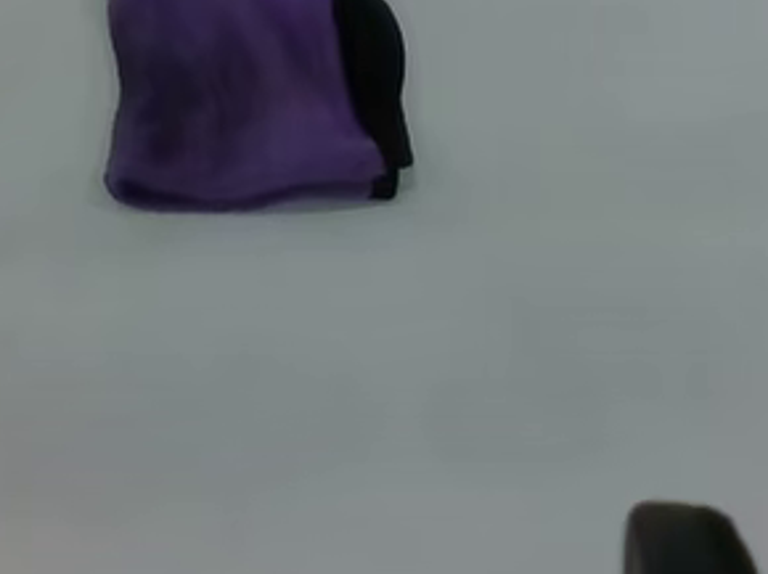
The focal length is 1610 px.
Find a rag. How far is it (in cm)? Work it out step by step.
Location: (242, 64)
Edge pixels: (113, 47), (405, 50)
Size in pixels = √((405 − 113)² + (50 − 47)²) = 292 px
Actual size ≈ 10.7 cm
Distance = focal length × actual size ÷ size in pixels = 1610 × 10.7 ÷ 292 = 59.0 cm
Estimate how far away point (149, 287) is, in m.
0.549
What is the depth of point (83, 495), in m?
0.512
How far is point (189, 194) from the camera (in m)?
0.559
